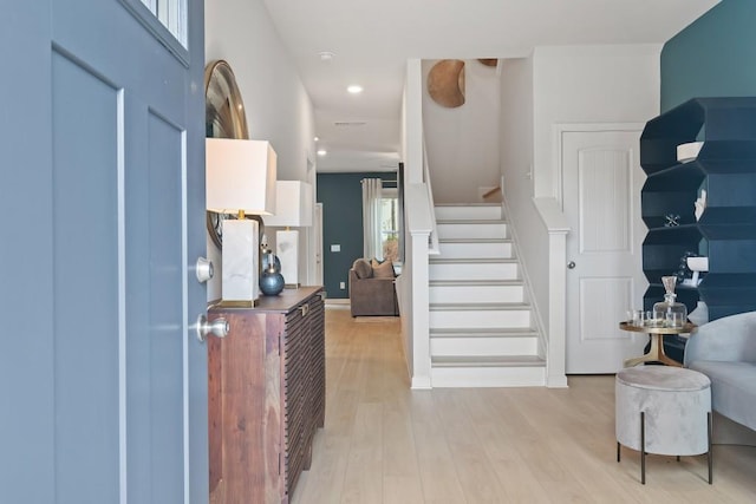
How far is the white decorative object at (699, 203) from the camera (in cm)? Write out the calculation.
Opposite edges: (699, 189), (698, 221)
Physical size ≈ 19.5 cm
Size in the image = √((699 − 698)² + (221 − 189)²) = 32 px
Focal length ≈ 570 px
Distance = focal length × physical size / size in the image = 570 × 19.5 / 32 = 347.3 cm
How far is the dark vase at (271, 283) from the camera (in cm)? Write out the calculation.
Opposite edges: (271, 267), (271, 296)
Physical size ≈ 13.4 cm
Size in the image = 296 − 267 = 29 px
Distance = focal length × physical size / size in the image = 570 × 13.4 / 29 = 263.4 cm
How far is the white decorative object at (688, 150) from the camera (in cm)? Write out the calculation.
Opposite edges: (676, 149), (703, 144)
Physical size ≈ 16.8 cm
Size in the image = √((703 − 676)² + (149 − 144)²) = 27 px
Distance = focal length × physical size / size in the image = 570 × 16.8 / 27 = 354.7 cm
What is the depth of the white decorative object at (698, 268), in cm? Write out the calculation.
Opposite edges: (695, 256), (695, 286)
Physical size ≈ 18.7 cm
Size in the image = 286 − 256 = 30 px
Distance = focal length × physical size / size in the image = 570 × 18.7 / 30 = 355.3 cm
